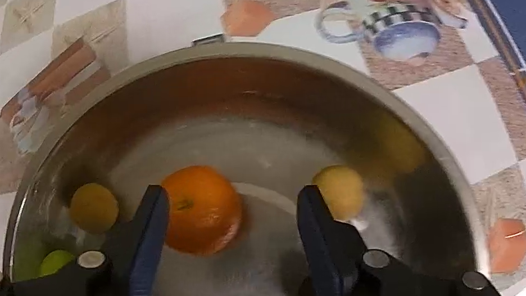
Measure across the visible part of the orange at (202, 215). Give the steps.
Actual size ≈ 3.9 cm
Edges: (199, 165), (205, 254)
Size in the image = √((205 − 199)² + (254 − 165)²) = 89 px
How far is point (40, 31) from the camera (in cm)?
24.6
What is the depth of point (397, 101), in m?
0.135
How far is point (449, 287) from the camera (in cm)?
6.7
